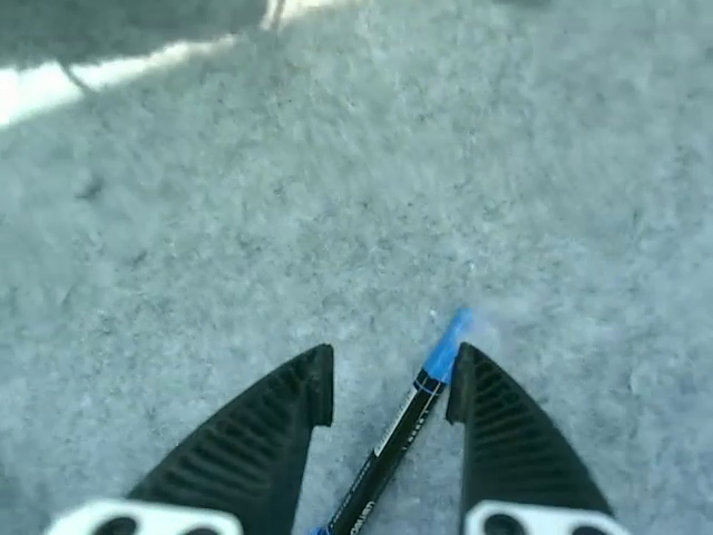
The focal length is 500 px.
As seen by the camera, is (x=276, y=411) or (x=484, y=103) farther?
(x=484, y=103)

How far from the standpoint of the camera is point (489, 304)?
0.17 metres

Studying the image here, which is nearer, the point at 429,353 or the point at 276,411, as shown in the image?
the point at 276,411

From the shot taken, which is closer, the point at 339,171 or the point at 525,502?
the point at 525,502

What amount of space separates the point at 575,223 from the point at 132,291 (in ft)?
0.52

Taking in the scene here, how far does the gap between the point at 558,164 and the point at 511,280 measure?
0.129 ft

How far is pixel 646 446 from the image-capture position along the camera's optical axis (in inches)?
6.53

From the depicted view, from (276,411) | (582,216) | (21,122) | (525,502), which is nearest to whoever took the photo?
(525,502)

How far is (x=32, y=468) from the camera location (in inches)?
8.05

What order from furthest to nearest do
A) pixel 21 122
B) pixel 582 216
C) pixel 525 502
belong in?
pixel 21 122
pixel 582 216
pixel 525 502

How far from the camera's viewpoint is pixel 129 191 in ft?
0.59

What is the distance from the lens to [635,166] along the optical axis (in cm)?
15.5

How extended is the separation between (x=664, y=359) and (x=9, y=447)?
0.819ft

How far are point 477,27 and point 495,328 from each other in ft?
0.31

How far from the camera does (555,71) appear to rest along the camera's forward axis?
0.507 ft

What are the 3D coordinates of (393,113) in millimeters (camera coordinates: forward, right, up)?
(164, 8, 50)

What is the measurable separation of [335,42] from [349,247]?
2.63 inches

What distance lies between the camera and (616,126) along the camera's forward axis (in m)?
0.15

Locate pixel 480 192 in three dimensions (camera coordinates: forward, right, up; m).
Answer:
(0.163, 0.036, 0.025)

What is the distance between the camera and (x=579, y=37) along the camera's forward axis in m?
0.15

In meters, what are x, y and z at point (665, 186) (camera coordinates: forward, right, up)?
(0.154, 0.090, 0.025)

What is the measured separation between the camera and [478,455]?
9.0 centimetres

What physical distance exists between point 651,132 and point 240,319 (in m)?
0.15
